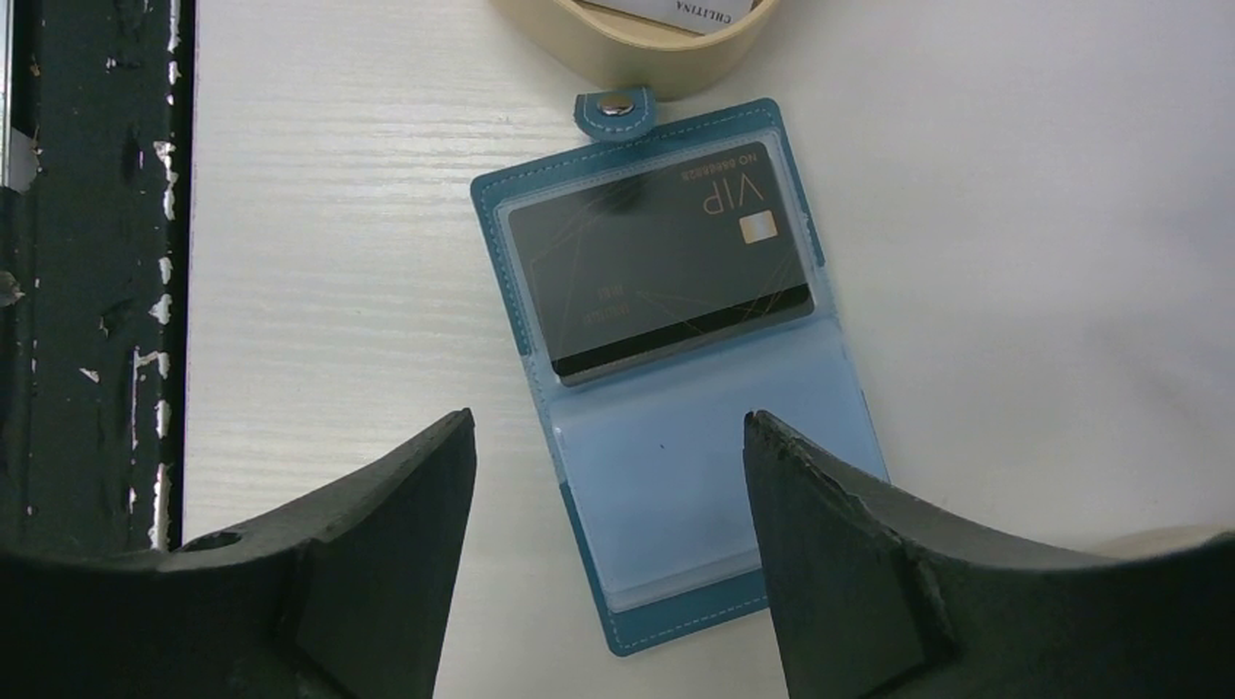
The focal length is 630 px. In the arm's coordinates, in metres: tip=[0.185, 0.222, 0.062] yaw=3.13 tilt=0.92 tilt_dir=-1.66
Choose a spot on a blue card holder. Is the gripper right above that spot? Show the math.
Blue card holder: at (641, 421)
Spot straight below the gripper: (596, 410)
Error right in the picture ~ 0.014 m
Error up in the picture ~ -0.004 m
Picture right, in the arm's axes = (cos(yaw), sin(yaw)) = (cos(3.13), sin(3.13)) = (-1.000, 0.012)
Picture up, in the arm's axes = (-sin(yaw), cos(yaw)) = (-0.012, -1.000)
Move = error right * picture right + error up * picture up = 0.014 * (-1.000, 0.012) + (-0.004) * (-0.012, -1.000) = (-0.014, 0.004) m
Goal = tip + move = (0.185, 0.222) + (-0.014, 0.004) = (0.171, 0.226) m
Length of the move = sqrt((-0.014)**2 + 0.004**2) = 0.015 m
Lined up (within 0.02 m)? 0.015 < 0.02, so yes
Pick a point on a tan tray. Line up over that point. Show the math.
Tan tray: at (628, 51)
Spot straight below the gripper: (596, 410)
Error right in the picture ~ 0.009 m
Error up in the picture ~ 0.102 m
Picture right, in the arm's axes = (cos(yaw), sin(yaw)) = (cos(3.13), sin(3.13)) = (-1.000, 0.012)
Picture up, in the arm's axes = (-sin(yaw), cos(yaw)) = (-0.012, -1.000)
Move = error right * picture right + error up * picture up = 0.009 * (-1.000, 0.012) + 0.102 * (-0.012, -1.000) = (-0.010, -0.102) m
Goal = tip + move = (0.185, 0.222) + (-0.010, -0.102) = (0.175, 0.120) m
Length of the move = sqrt((-0.010)**2 + (-0.102)**2) = 0.102 m
Lined up before the move (within 0.02 m)? 0.102 >= 0.02, so no
